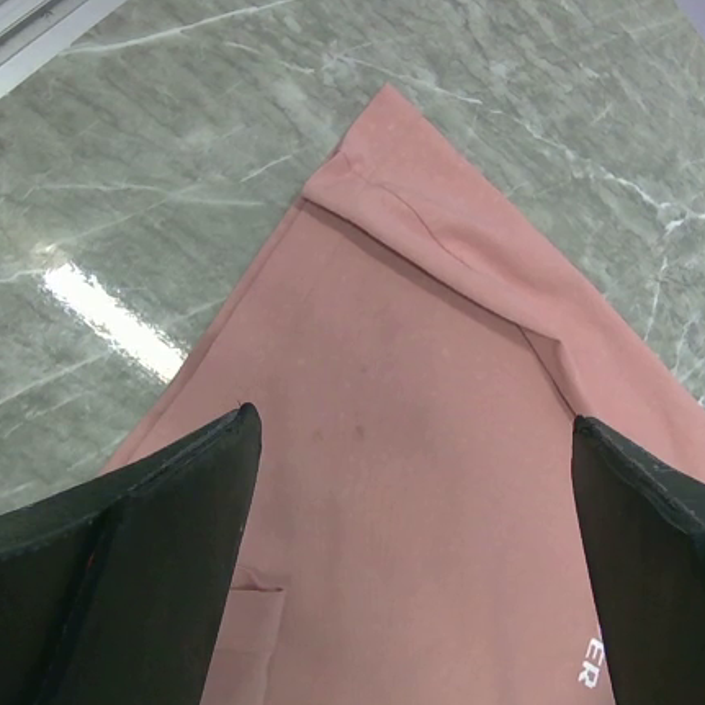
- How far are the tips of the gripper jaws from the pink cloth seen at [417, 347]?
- 20.4 cm.
